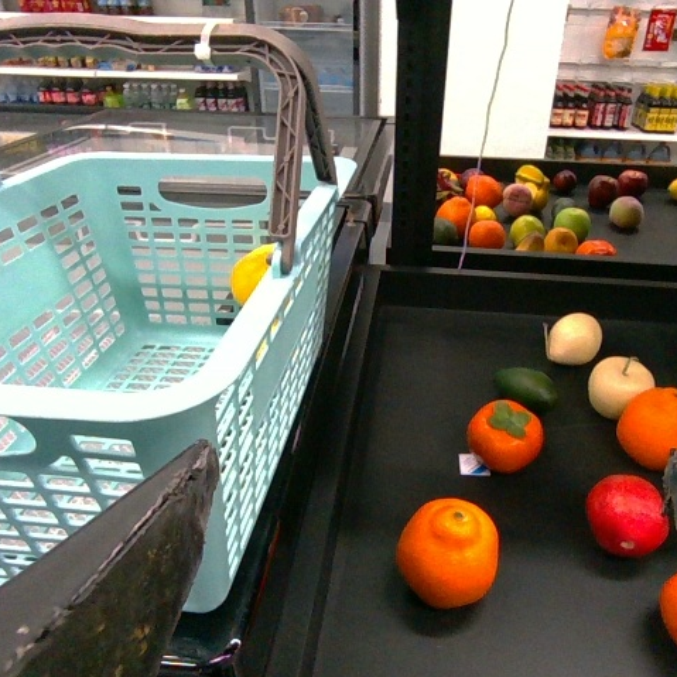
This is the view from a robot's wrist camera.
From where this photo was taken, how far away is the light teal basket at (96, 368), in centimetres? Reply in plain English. The camera is separated from the light teal basket at (96, 368) by 53.5cm.
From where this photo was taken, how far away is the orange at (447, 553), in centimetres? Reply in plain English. The camera is separated from the orange at (447, 553) by 47.3cm.
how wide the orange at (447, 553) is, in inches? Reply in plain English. Side to side, the width of the orange at (447, 553) is about 3.6in.
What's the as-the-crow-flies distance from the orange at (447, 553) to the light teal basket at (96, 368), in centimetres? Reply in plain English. The direct distance between the orange at (447, 553) and the light teal basket at (96, 368) works out to 36.7cm.
